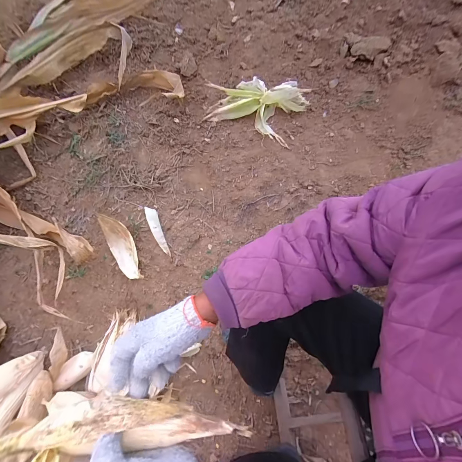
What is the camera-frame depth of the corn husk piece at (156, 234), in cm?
75.8
